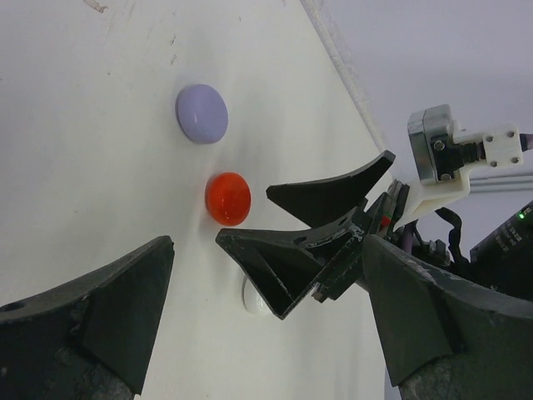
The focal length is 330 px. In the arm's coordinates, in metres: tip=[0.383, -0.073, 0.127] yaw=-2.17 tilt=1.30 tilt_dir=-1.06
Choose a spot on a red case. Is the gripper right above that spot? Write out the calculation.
Red case: at (227, 197)
Spot straight below the gripper: (115, 245)
Error right in the picture ≈ 0.095 m
Error up in the picture ≈ 0.044 m
Picture right, in the arm's axes = (cos(yaw), sin(yaw)) = (cos(-2.17), sin(-2.17)) = (-0.564, -0.826)
Picture up, in the arm's axes = (-sin(yaw), cos(yaw)) = (0.826, -0.564)
Move = error right * picture right + error up * picture up = 0.095 * (-0.564, -0.826) + 0.044 * (0.826, -0.564) = (-0.017, -0.103) m
New position = tip + move = (0.383, -0.073) + (-0.017, -0.103) = (0.366, -0.176) m
Distance to move = sqrt((-0.017)^2 + (-0.103)^2) = 0.104 m
Lined up (within 0.02 m)? 0.104 >= 0.02, so no
